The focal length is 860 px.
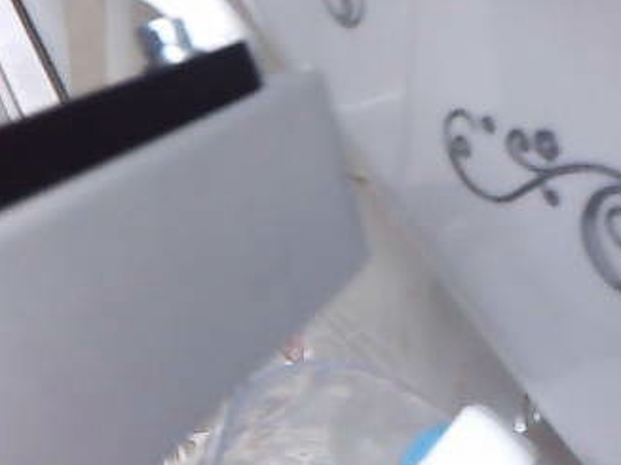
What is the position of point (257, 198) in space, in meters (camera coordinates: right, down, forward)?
(-0.005, -0.003, 0.079)

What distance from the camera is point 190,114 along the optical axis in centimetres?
7.5

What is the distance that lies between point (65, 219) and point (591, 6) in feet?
0.219

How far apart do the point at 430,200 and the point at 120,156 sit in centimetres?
7.8

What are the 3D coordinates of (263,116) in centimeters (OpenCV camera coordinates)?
(-0.4, -1.1, 8.1)

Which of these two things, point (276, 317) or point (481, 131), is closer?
point (276, 317)

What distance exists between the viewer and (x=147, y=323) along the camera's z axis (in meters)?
0.065

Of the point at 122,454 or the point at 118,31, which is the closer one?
the point at 122,454

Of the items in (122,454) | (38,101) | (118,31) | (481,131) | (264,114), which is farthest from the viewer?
(38,101)

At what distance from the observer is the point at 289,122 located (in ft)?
0.278

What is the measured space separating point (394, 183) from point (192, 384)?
8.3 centimetres

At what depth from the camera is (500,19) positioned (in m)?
0.111

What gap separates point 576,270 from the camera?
113mm

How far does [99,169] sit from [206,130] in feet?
0.040

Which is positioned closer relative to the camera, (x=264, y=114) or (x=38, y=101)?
(x=264, y=114)

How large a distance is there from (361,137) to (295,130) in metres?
0.066

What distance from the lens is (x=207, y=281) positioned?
0.234ft

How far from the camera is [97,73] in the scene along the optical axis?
0.470 metres

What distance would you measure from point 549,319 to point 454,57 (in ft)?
0.131

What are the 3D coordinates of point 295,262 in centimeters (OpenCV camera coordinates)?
(-0.1, 0.3, 8.3)

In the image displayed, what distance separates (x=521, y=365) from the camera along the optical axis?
0.430 ft

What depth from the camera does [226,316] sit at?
0.240 ft

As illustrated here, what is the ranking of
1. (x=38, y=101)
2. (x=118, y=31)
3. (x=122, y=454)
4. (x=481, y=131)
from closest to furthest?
(x=122, y=454), (x=481, y=131), (x=118, y=31), (x=38, y=101)
